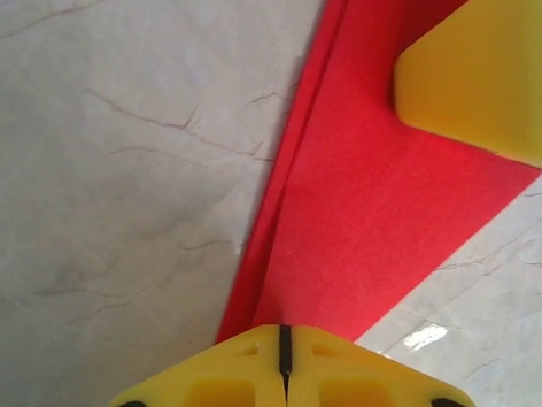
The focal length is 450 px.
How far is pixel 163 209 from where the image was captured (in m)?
0.08

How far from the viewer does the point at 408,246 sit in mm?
114

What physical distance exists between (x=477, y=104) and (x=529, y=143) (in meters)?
0.01

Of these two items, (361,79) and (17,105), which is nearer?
(17,105)

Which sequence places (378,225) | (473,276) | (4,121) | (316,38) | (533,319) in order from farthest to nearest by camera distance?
(533,319)
(473,276)
(378,225)
(316,38)
(4,121)

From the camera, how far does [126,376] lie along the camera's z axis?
3.31 inches

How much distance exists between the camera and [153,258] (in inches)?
3.19

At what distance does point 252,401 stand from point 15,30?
6.5 centimetres

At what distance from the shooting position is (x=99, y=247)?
0.08 meters

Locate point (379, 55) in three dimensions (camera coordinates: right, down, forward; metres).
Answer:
(0.023, -0.032, 0.095)

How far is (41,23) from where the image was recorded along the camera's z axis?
0.209 feet

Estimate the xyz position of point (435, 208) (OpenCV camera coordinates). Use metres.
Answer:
(0.043, 0.001, 0.116)

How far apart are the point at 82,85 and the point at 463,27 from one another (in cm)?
6.6

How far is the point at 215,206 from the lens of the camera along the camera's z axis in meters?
0.09

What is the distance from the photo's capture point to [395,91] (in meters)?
0.10

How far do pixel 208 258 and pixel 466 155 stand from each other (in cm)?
7.4

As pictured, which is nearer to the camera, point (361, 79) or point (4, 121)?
point (4, 121)

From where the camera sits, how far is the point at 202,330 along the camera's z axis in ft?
0.30

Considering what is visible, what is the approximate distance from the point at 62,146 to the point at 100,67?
1.3 centimetres

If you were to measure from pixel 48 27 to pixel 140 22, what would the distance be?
1.3 centimetres

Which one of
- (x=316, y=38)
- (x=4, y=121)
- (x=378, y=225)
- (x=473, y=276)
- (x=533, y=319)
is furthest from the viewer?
(x=533, y=319)

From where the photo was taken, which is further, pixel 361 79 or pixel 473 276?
pixel 473 276

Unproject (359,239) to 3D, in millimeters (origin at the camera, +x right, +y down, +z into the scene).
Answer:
(21, 8, 105)
